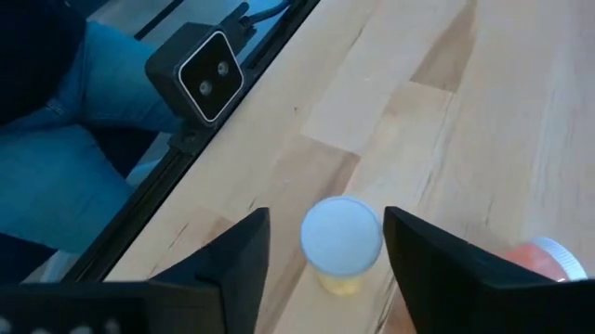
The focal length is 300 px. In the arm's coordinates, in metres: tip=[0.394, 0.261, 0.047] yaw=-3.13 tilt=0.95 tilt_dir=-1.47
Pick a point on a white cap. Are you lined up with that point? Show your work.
White cap: pixel (341, 231)
Where the gripper would land if it went straight down: (333, 217)
Error right in the image ≈ 0.002 m
Error up in the image ≈ -0.009 m
Image right, in the arm's axes = (cos(yaw), sin(yaw)) = (cos(-3.13), sin(-3.13)) = (-1.000, -0.012)
Image up, in the arm's axes = (-sin(yaw), cos(yaw)) = (0.012, -1.000)
Move = error right × image right + error up × image up = 0.002 × (-1.000, -0.012) + (-0.009) × (0.012, -1.000) = (-0.002, 0.009) m
Target = tip + move = (0.394, 0.261) + (-0.002, 0.009) = (0.392, 0.270) m
Length of the move = √((-0.002)² + 0.009²) = 0.009 m
Lined up (within 0.02 m)? 0.009 < 0.02, so yes
